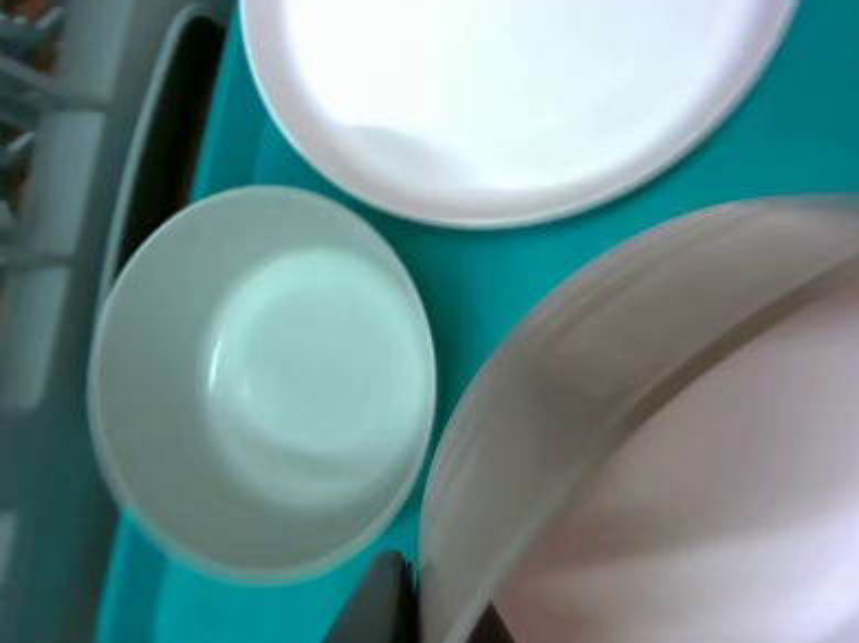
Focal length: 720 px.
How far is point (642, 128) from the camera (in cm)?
22.3
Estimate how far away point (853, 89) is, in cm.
21.6
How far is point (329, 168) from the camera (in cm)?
24.9
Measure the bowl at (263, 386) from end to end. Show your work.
Actual size ≈ 12.1 cm
Opposite edges: (262, 188), (262, 580)
Size in pixels = 580 − 188 = 392 px
